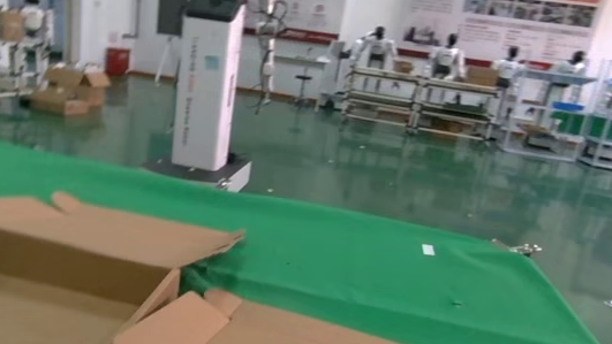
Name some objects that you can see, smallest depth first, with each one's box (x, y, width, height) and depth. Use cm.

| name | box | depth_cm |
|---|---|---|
| brown cardboard box | [30, 86, 60, 30] | 464.9 |
| brown cardboard box | [77, 70, 34, 37] | 498.3 |
| white robot | [492, 46, 34, 76] | 560.2 |
| brown cardboard box | [466, 66, 32, 21] | 567.8 |
| white robot | [545, 51, 42, 54] | 568.3 |
| white robot | [425, 33, 42, 48] | 577.8 |
| white robot | [350, 26, 46, 66] | 590.3 |
| brown cardboard box | [393, 60, 21, 15] | 601.5 |
| red box | [106, 47, 24, 29] | 670.7 |

